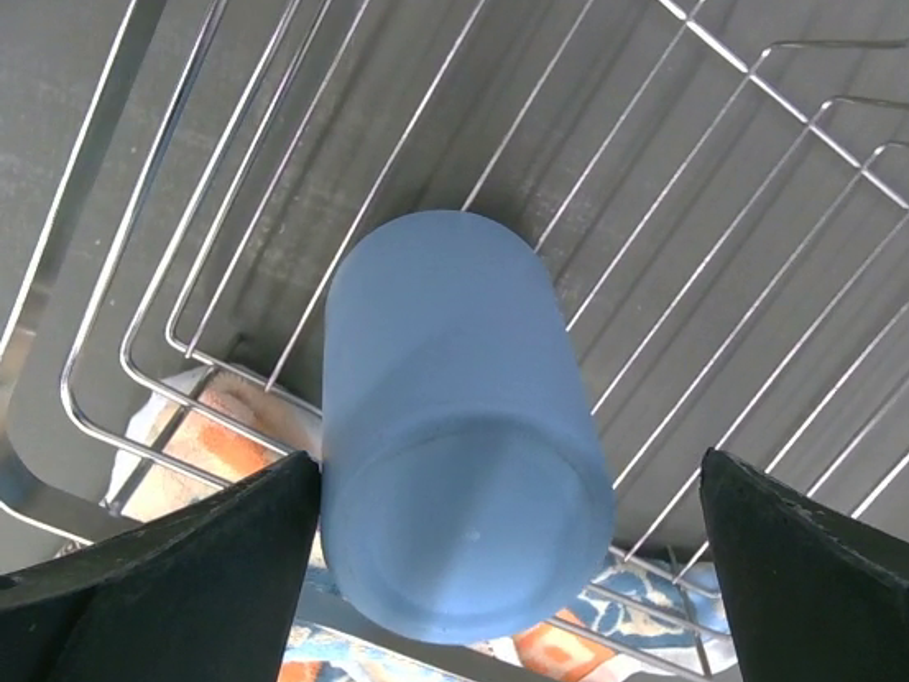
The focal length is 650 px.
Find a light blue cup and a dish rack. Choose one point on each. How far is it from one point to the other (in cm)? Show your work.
Light blue cup: pixel (469, 495), depth ≈ 12.9 cm
Dish rack: pixel (794, 255), depth ≈ 27.7 cm
Offset across the image ≈ 14.9 cm
Depth offset = 27.7 - 12.9 = 14.8 cm
Straight-line distance = √(offset across the image² + depth offset²) = √(14.9² + 14.8²) = 21.0 cm
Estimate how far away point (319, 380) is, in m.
0.272
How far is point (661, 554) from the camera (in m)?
0.334
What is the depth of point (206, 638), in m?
0.094
